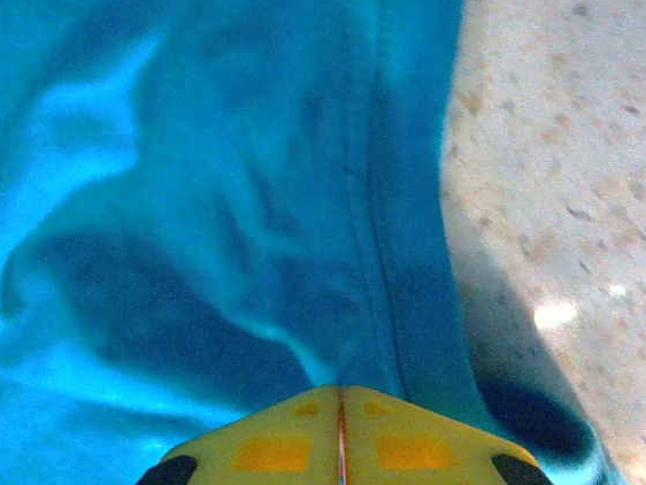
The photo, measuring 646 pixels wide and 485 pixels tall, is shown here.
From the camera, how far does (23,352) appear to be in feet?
0.406

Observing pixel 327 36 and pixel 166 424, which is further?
pixel 166 424

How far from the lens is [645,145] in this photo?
9.1 centimetres

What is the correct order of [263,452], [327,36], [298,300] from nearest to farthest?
[263,452], [327,36], [298,300]

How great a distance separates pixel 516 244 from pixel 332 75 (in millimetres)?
57

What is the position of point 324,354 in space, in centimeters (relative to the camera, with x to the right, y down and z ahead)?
(0.1, 3.0, 11.9)

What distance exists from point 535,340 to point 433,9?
8.2cm

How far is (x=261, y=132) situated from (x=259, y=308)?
4.5 centimetres

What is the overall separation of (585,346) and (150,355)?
113mm

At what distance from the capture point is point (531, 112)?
93 millimetres

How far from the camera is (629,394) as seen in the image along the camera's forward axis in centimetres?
11.4

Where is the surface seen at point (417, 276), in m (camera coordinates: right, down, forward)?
(0.023, 0.008, 0.111)

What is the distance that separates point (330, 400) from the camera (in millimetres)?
82

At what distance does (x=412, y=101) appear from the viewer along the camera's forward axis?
97 mm

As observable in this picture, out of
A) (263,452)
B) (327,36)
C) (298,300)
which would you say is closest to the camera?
(263,452)

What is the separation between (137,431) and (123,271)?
0.170 feet

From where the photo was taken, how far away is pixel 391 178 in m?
0.104

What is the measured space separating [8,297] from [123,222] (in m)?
0.037

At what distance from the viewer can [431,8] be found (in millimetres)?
89

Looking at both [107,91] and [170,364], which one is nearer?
[107,91]

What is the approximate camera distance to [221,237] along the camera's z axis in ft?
0.375

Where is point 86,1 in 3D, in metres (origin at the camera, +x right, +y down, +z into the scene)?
(-0.051, -0.052, 0.098)
